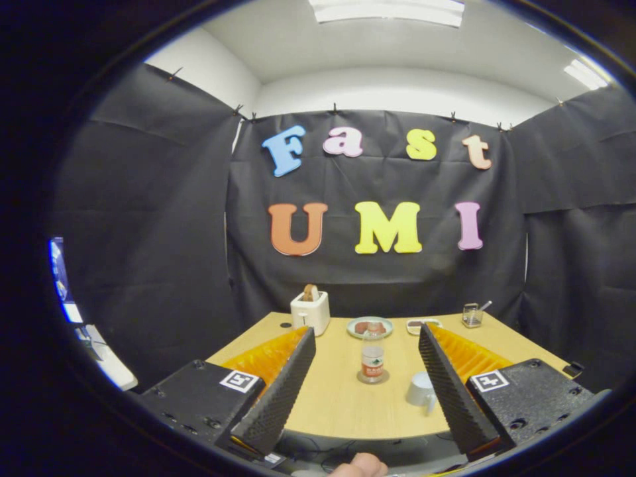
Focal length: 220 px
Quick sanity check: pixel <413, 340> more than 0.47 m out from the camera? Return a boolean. true
